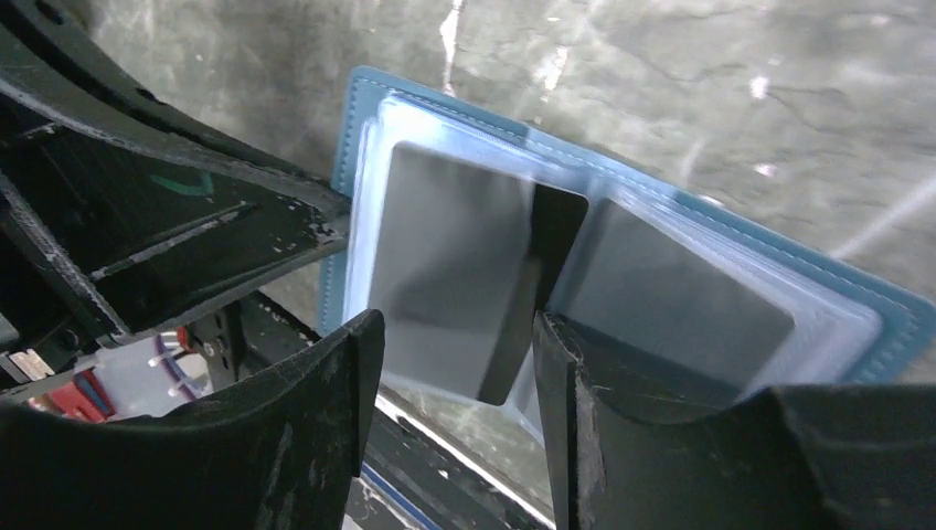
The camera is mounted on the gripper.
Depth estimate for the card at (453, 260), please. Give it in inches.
5.6 inches
